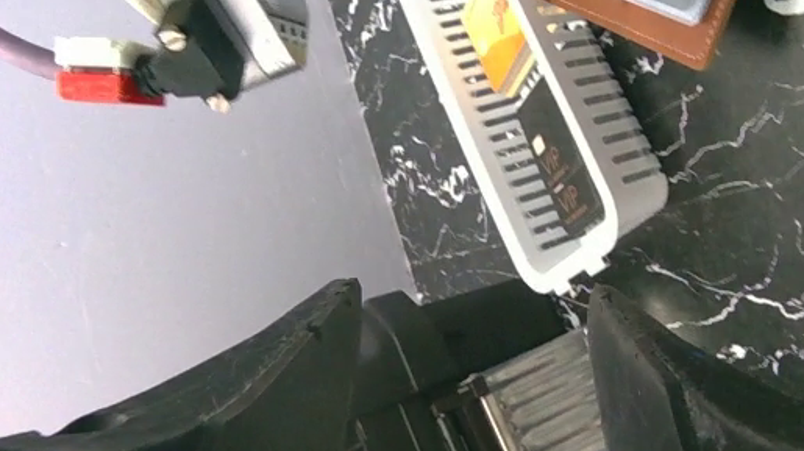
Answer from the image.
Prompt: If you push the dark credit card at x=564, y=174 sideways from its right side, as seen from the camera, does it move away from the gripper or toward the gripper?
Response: toward the gripper

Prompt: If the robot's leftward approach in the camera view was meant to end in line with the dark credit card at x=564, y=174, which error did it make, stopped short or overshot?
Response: overshot

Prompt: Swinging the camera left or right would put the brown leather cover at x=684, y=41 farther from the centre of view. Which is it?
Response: left

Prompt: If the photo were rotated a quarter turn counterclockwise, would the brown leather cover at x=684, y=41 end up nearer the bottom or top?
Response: top

